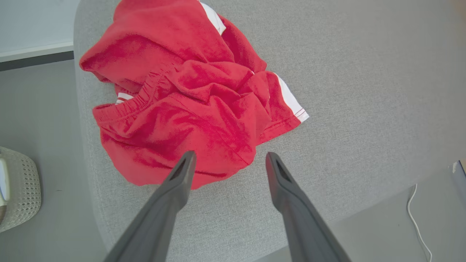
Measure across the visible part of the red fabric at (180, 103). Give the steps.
Real span ~ 19.1 cm
Edges: (113, 19), (236, 172)
Span in the image = sqrt((236 - 113)**2 + (172 - 19)**2) = 196 px
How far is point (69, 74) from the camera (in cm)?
53.2
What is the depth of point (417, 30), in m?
0.36
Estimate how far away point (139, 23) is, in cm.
15.7
